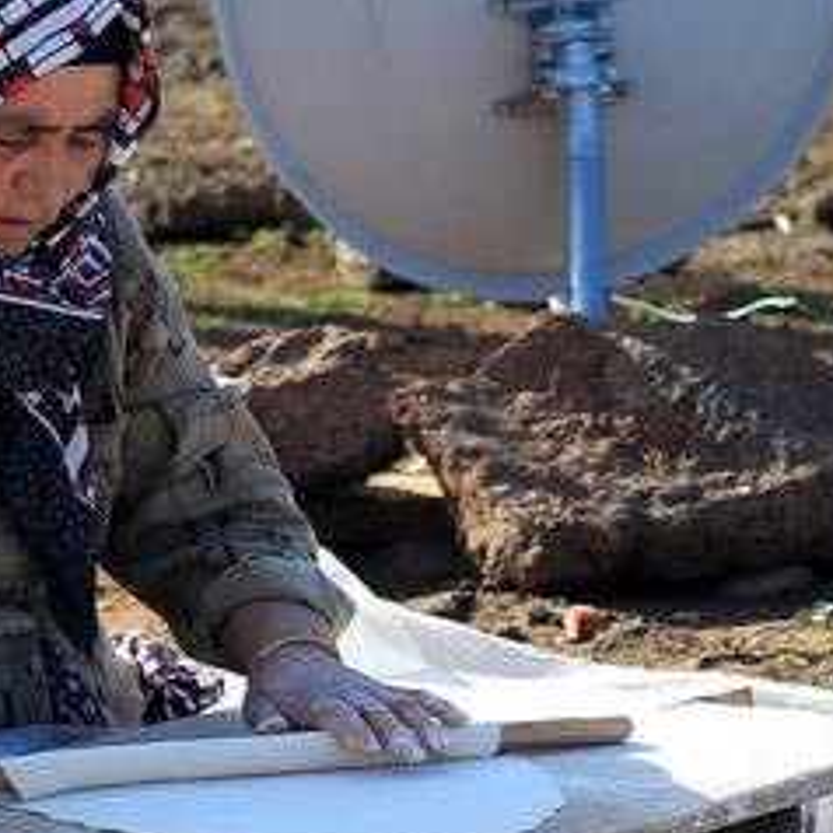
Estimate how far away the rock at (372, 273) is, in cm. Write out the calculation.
Edge pixels: (333, 240), (413, 289)
True size ≈ 22.5 cm
Apparent size = √((413 − 333)² + (289 − 240)²) = 94 px
Focal length ≈ 3110 px
Distance from the camera = focal length × true size ÷ apparent size = 3110 × 22.5 ÷ 94 = 744.4 cm
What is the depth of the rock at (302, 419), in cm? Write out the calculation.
Edge pixels: (225, 378), (377, 336)
True size ≈ 27.2 cm
Apparent size = √((377 − 225)² + (378 − 336)²) = 158 px
Distance from the camera = focal length × true size ÷ apparent size = 3110 × 27.2 ÷ 158 = 535.4 cm
